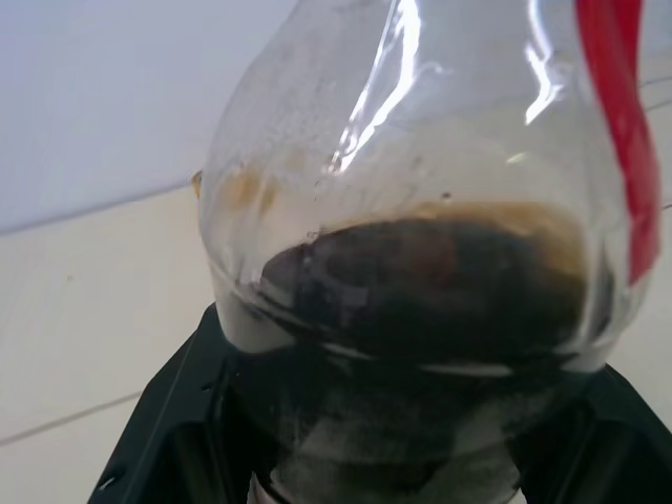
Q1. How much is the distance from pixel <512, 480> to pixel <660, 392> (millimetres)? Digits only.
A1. 204

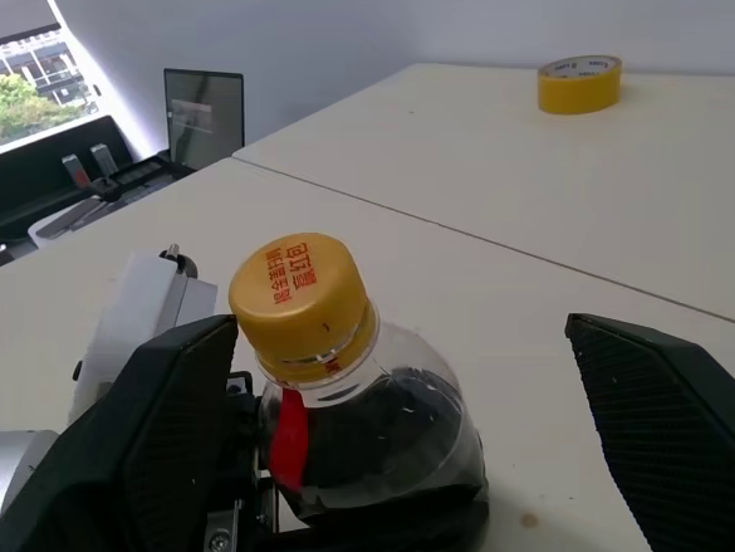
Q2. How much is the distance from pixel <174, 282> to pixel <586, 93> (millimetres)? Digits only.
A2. 523

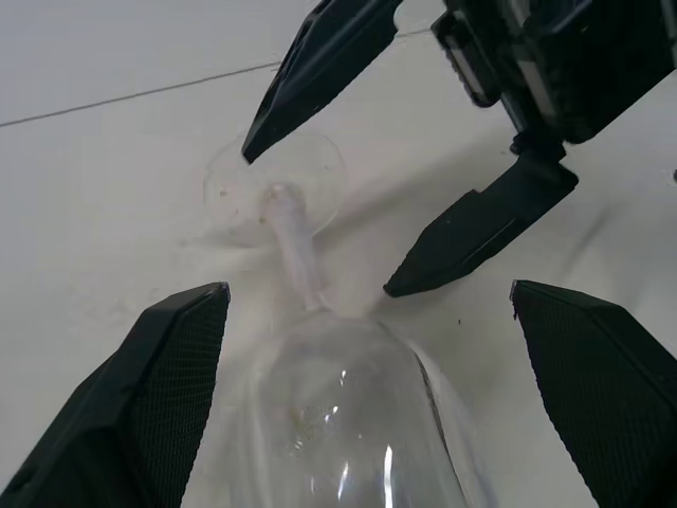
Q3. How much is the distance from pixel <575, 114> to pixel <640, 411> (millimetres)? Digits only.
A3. 84

